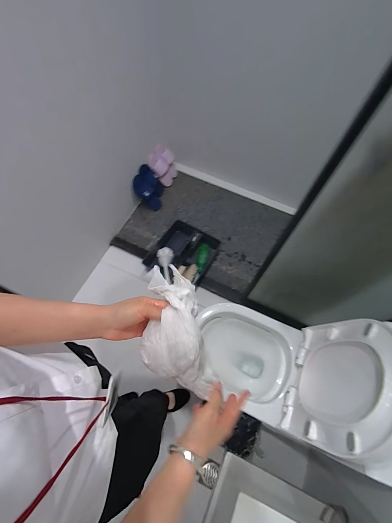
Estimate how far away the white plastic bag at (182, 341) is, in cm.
44.6
